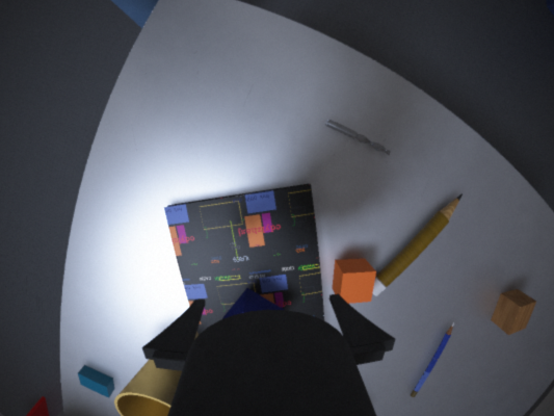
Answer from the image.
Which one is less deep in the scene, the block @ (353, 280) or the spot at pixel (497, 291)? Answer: The block @ (353, 280).
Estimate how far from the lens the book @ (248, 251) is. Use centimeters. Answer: 23.4 centimetres.
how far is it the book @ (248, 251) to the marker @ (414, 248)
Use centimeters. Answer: 15.5 centimetres.
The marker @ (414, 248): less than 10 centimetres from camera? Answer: No.
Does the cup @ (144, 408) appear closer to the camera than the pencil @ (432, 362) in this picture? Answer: Yes.
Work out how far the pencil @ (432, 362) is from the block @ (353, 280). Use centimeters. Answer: 21.3 centimetres.
